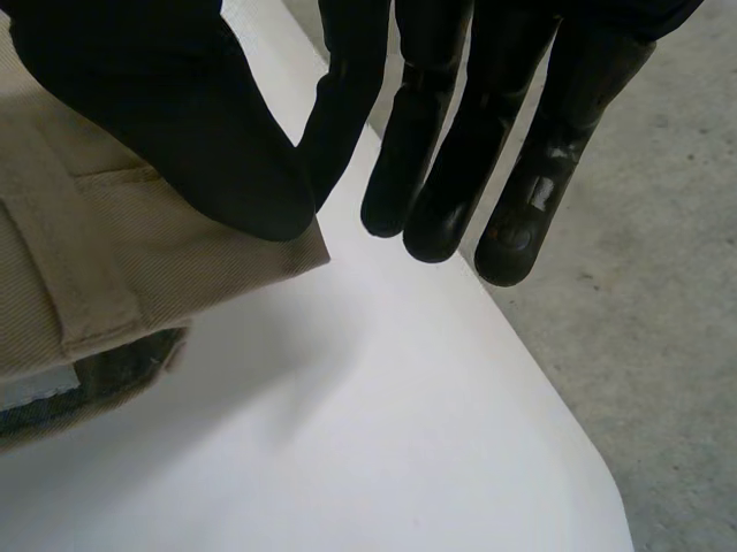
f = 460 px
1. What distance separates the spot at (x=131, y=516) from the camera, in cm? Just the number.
11.7
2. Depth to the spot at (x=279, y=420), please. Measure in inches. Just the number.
6.9
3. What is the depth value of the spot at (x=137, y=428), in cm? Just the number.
13.2
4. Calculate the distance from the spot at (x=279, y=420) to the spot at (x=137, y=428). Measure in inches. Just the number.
2.2
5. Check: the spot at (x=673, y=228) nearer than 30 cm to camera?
nope
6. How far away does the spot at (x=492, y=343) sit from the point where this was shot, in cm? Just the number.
48.9
